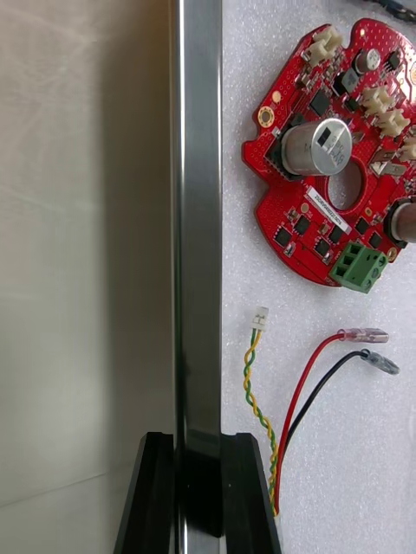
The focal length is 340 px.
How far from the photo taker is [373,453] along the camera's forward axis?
0.654 ft

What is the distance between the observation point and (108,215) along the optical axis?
0.114m

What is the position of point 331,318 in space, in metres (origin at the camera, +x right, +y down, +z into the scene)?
(0.065, 0.021, 0.170)

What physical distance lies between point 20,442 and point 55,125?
102mm

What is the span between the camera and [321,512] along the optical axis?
18.7cm

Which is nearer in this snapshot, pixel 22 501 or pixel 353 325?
pixel 22 501

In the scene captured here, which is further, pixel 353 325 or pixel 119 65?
pixel 353 325

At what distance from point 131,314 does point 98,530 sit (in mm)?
84

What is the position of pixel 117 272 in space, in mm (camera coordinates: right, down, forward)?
(-29, -2, 118)

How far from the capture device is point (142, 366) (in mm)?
127

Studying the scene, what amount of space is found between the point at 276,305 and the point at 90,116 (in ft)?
0.346

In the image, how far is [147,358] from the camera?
0.127 m

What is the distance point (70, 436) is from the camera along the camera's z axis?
118mm

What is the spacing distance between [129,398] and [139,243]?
0.188 ft

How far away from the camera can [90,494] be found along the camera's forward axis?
124 millimetres

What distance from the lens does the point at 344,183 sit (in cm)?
16.1

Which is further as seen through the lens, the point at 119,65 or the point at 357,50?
the point at 357,50

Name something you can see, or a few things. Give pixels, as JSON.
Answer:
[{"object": "board", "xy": [334, 173]}]
